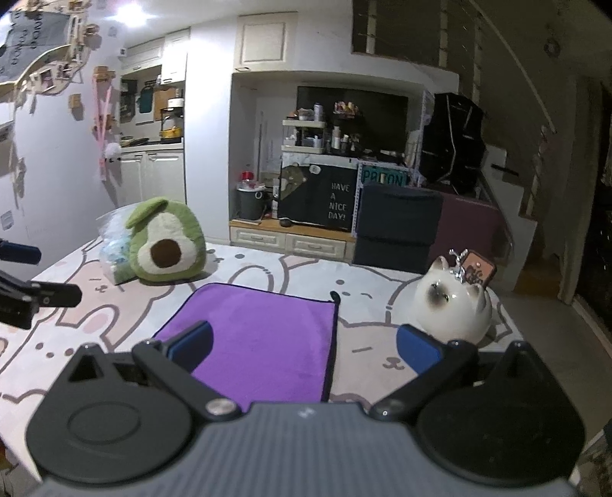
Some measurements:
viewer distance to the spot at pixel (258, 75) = 1864 mm
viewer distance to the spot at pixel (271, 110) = 2293 mm
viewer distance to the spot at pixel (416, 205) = 1193 mm
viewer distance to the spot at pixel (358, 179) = 2031 mm
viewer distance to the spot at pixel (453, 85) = 1514 mm
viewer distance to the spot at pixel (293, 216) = 2322 mm
